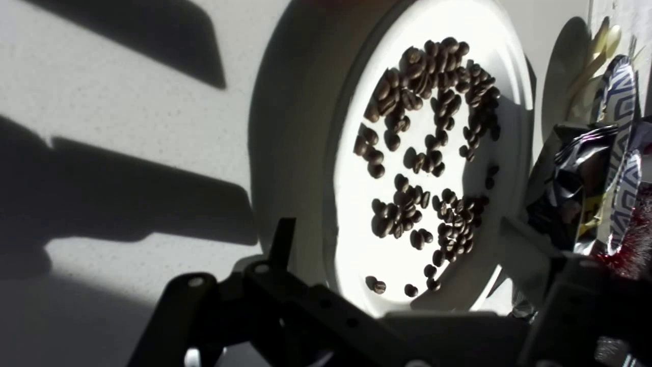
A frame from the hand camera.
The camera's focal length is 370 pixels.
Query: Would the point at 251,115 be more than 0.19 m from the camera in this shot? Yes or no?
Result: No.
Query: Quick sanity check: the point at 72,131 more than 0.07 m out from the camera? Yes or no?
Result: Yes.
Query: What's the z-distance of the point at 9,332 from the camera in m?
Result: 0.107 m.
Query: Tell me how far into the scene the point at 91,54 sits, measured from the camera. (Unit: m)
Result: 0.110 m.
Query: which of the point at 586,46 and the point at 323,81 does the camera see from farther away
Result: The point at 586,46.
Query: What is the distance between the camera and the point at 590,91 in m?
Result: 0.367 m.
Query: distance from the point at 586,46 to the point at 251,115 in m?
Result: 0.413 m.
